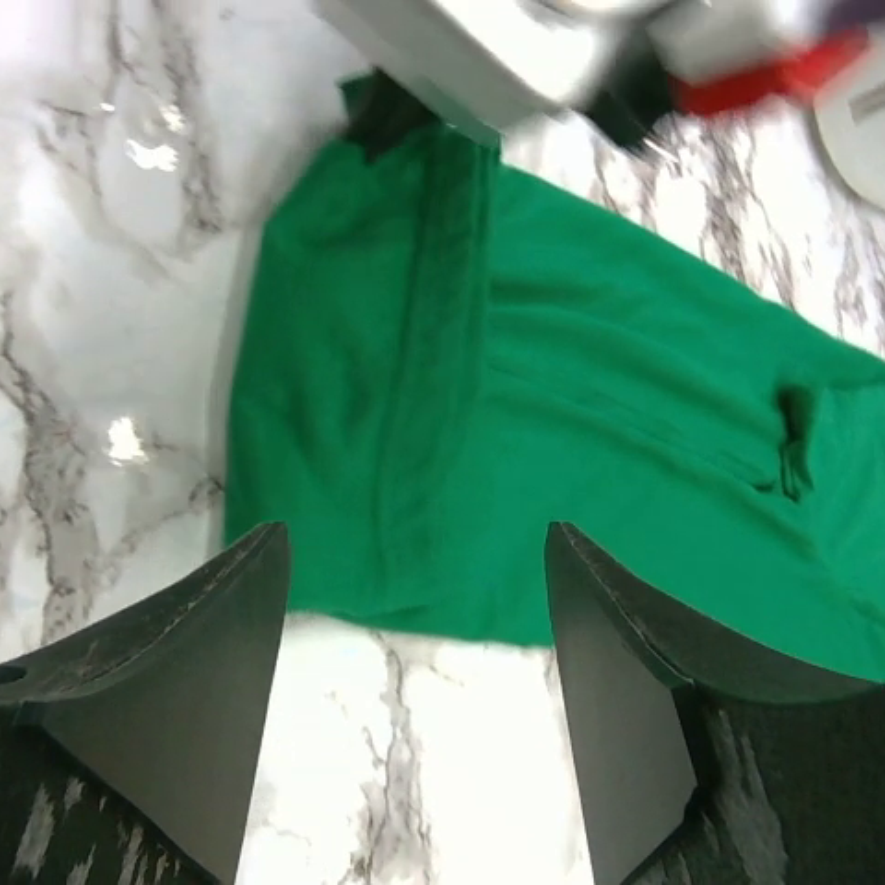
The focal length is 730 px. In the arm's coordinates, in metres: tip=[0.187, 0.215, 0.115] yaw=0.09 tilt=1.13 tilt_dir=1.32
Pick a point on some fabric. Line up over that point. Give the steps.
Fabric: pixel (441, 373)
Spot straight below the gripper: (241, 547)
Gap right in the image: about 0.050 m
Gap up in the image: about 0.055 m
Image right, in the arm's axes = (cos(yaw), sin(yaw)) = (cos(0.09), sin(0.09)) = (0.996, 0.090)
Image up, in the arm's axes = (-sin(yaw), cos(yaw)) = (-0.090, 0.996)
Move = gap right * image right + gap up * image up = 0.050 * (0.996, 0.090) + 0.055 * (-0.090, 0.996) = (0.045, 0.059) m
New position = tip + move = (0.187, 0.215) + (0.045, 0.059) = (0.232, 0.274) m
Distance to move = sqrt(0.045^2 + 0.059^2) = 0.074 m
Lined up before moving (within 0.02 m)? 0.074 >= 0.02, so no
